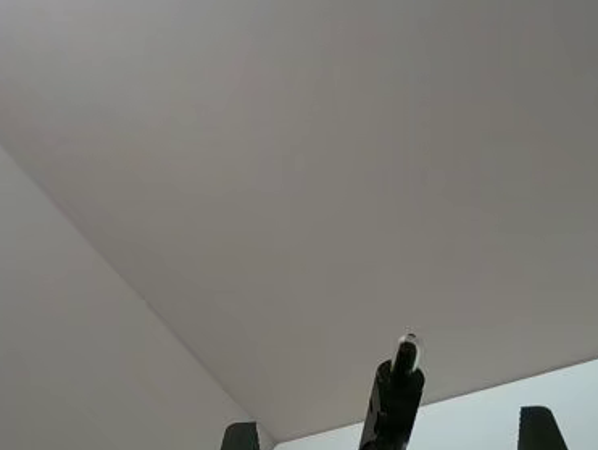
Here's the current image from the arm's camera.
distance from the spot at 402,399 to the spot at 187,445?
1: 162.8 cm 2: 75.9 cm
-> 2
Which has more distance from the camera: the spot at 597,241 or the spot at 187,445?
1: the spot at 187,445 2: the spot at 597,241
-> 1
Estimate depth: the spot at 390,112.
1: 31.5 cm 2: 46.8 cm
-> 2
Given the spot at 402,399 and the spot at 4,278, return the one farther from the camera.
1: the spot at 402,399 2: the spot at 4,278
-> 2
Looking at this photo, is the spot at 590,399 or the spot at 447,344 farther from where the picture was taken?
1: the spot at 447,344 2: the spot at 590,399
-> 1
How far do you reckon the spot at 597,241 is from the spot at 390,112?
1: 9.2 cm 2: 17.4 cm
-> 2
